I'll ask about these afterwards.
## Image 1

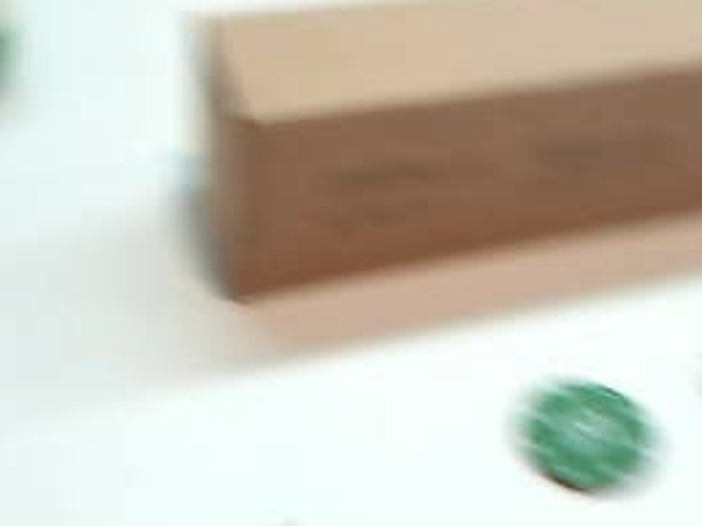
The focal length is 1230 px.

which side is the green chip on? right
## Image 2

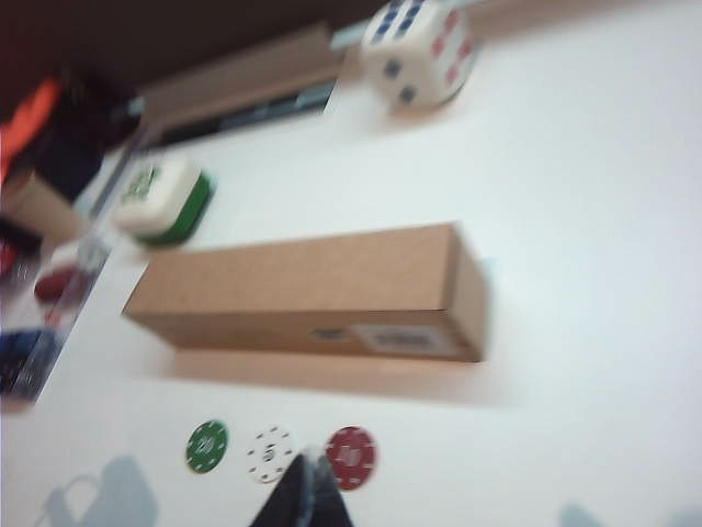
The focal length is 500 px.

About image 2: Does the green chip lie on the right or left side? left
